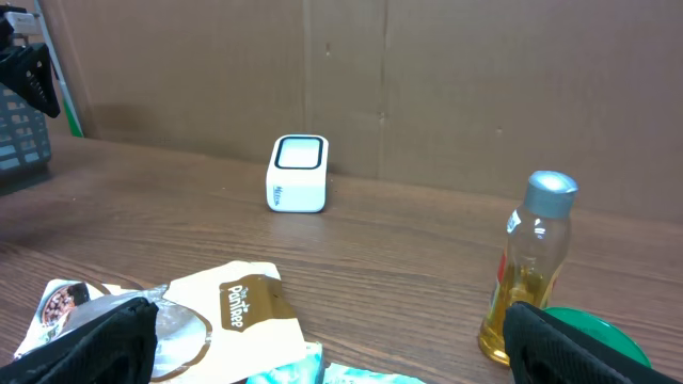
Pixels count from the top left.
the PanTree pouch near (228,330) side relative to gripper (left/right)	Left
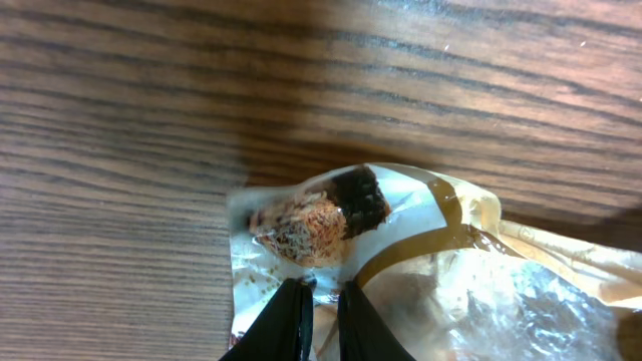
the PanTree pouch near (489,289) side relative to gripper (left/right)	Right
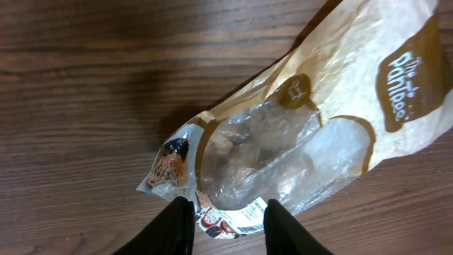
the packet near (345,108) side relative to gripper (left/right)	Right
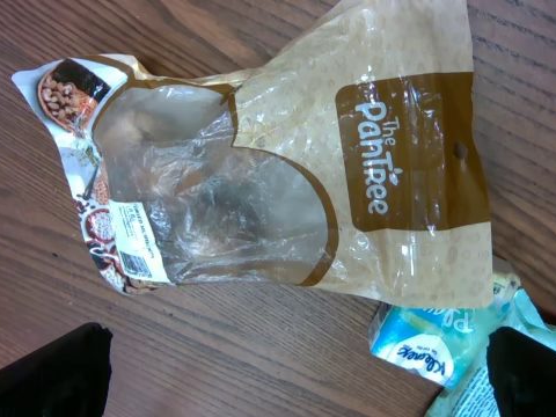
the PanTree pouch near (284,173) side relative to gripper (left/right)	Left
